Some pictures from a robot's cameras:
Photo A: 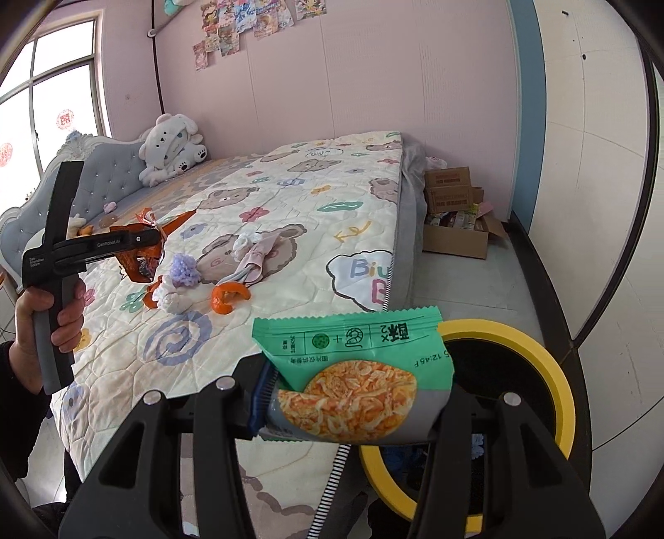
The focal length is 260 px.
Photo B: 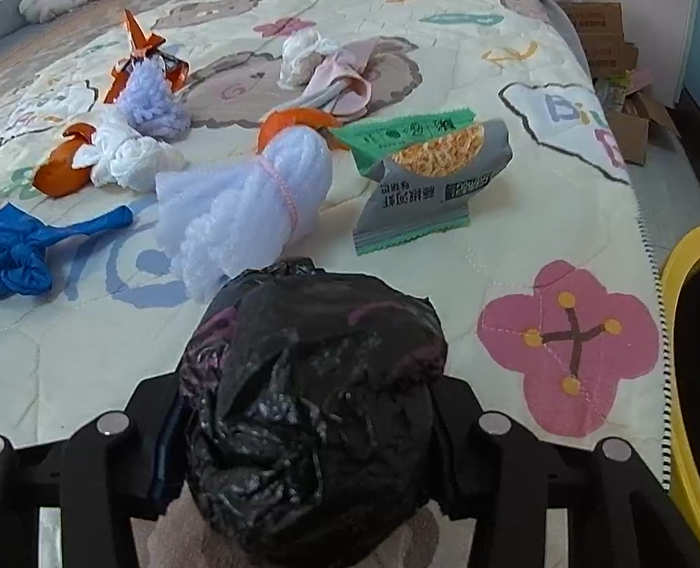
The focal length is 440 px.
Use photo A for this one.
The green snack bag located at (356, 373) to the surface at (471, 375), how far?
About 34.0 centimetres.
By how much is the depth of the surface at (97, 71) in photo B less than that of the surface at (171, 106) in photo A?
126.1 centimetres.
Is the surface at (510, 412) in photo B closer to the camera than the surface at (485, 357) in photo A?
Yes.
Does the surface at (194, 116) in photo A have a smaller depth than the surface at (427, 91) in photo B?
No.
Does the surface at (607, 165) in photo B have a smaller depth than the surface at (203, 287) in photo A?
Yes.
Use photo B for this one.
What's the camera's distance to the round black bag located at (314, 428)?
About 7.4 centimetres.
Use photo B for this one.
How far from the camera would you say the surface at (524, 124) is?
About 27.2 centimetres.
